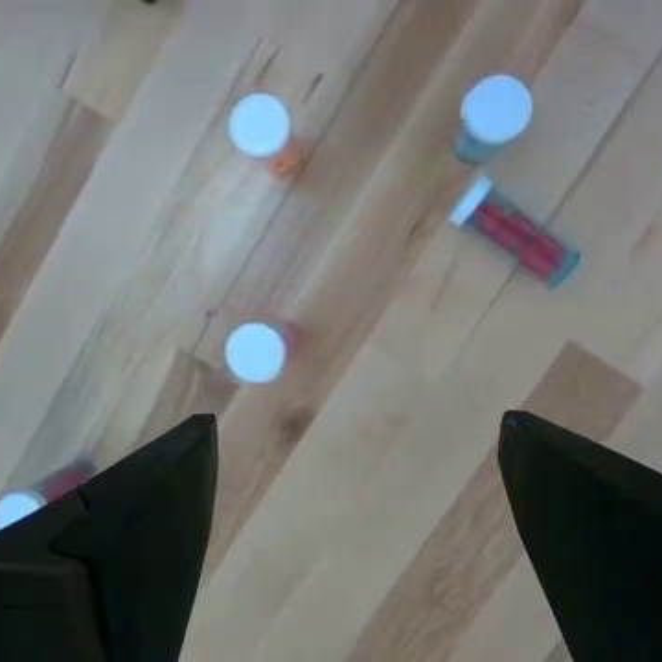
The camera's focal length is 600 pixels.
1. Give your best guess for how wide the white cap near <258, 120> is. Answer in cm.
2.6 centimetres
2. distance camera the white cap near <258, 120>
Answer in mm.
252 millimetres
